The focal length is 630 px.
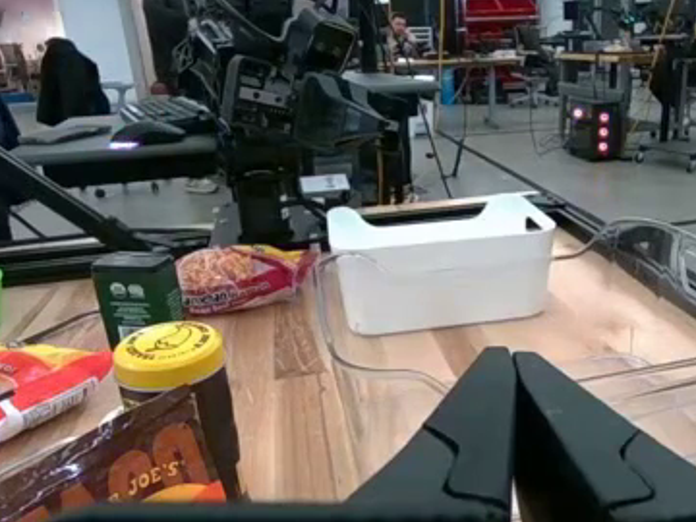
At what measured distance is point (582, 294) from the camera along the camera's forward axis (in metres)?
0.576

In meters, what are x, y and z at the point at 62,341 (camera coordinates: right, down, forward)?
(-0.244, 0.071, 0.595)

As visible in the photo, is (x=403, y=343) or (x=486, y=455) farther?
(x=403, y=343)

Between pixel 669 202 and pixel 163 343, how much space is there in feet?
12.752

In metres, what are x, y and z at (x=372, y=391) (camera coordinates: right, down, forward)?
(0.019, 0.096, 0.461)

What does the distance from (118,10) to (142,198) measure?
11.400 ft

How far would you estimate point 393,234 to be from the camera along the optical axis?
592mm

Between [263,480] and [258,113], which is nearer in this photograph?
[263,480]

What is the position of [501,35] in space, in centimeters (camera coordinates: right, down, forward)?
(112.4, -164.3, 447.1)

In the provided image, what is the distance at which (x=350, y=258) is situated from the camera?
51.3 centimetres

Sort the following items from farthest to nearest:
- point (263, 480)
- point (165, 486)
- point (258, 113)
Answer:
point (258, 113) → point (263, 480) → point (165, 486)

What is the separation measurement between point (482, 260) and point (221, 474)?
0.277 m

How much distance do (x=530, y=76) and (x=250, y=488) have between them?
192.02 inches

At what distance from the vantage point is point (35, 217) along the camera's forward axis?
34.85 inches

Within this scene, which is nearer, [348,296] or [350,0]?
[348,296]

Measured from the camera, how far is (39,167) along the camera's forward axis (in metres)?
1.189

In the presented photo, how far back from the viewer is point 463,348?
1.655ft

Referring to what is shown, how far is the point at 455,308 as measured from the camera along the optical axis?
534 millimetres

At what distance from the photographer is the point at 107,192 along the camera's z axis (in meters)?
1.248

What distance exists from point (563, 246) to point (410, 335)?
0.902ft

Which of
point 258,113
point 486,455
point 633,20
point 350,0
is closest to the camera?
point 486,455

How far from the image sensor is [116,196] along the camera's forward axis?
4.024 feet

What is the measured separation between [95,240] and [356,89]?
0.409 metres
